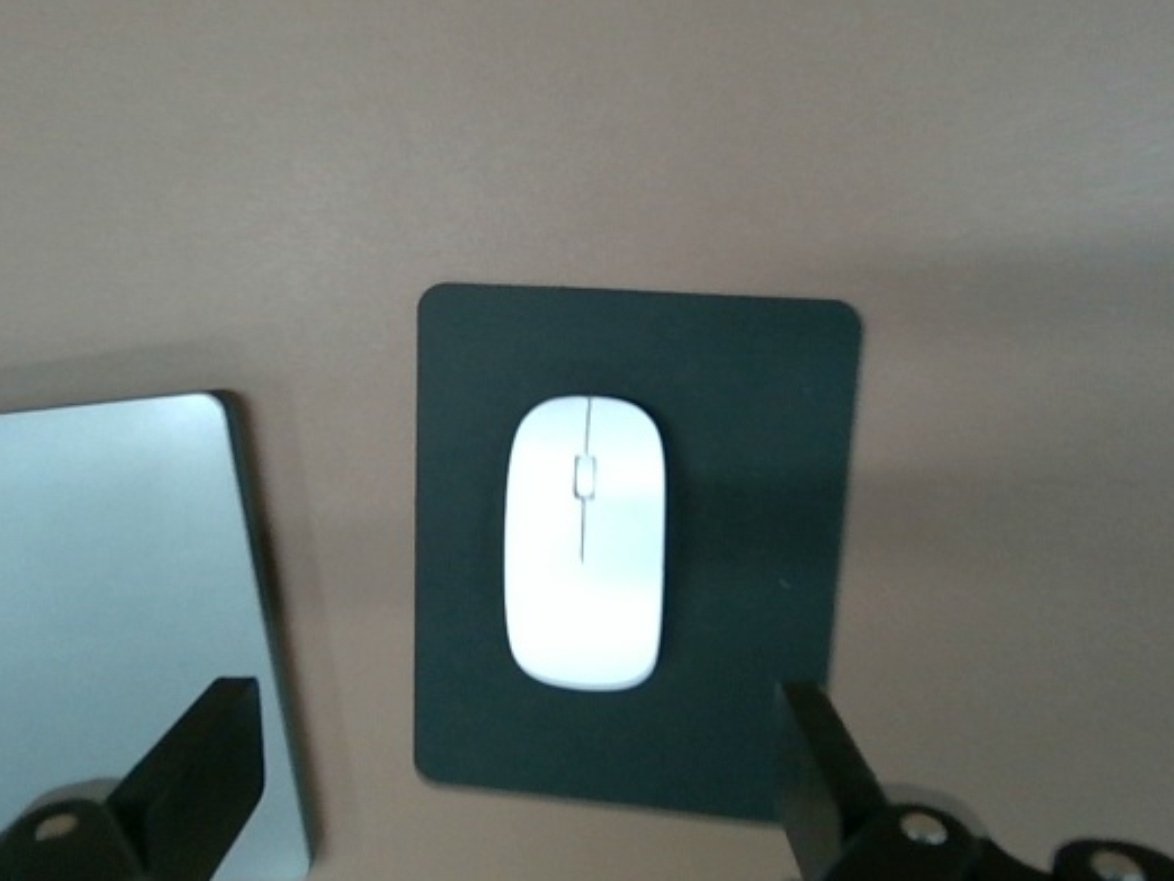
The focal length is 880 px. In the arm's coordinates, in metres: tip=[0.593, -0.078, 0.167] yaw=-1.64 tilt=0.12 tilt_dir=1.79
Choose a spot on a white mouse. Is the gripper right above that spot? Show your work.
White mouse: pixel (584, 541)
Where the gripper would land: (595, 517)
Error right in the picture ≈ -0.003 m
Error up in the picture ≈ -0.009 m
Picture right, in the arm's axes = (cos(yaw), sin(yaw)) = (cos(-1.64), sin(-1.64)) = (-0.069, -0.998)
Picture up, in the arm's axes = (-sin(yaw), cos(yaw)) = (0.998, -0.069)
Move = error right * picture right + error up * picture up = -0.003 * (-0.069, -0.998) + (-0.009) * (0.998, -0.069) = (-0.009, 0.004) m
New position = tip + move = (0.593, -0.078) + (-0.009, 0.004) = (0.584, -0.074) m
Distance to move = sqrt((-0.009)^2 + 0.004^2) = 0.010 m
Lined up (within 0.02 m)? 0.010 < 0.02, so yes
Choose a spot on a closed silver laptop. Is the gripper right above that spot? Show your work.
Closed silver laptop: pixel (48, 591)
Where the gripper would land: (595, 517)
Error right in the picture ≈ -0.227 m
Error up in the picture ≈ -0.037 m
Picture right, in the arm's axes = (cos(yaw), sin(yaw)) = (cos(-1.64), sin(-1.64)) = (-0.069, -0.998)
Picture up, in the arm's axes = (-sin(yaw), cos(yaw)) = (0.998, -0.069)
Move = error right * picture right + error up * picture up = -0.227 * (-0.069, -0.998) + (-0.037) * (0.998, -0.069) = (-0.021, 0.229) m
New position = tip + move = (0.593, -0.078) + (-0.021, 0.229) = (0.572, 0.151) m
Distance to move = sqrt((-0.021)^2 + 0.229^2) = 0.230 m
Lined up (within 0.02 m)? 0.230 >= 0.02, so no
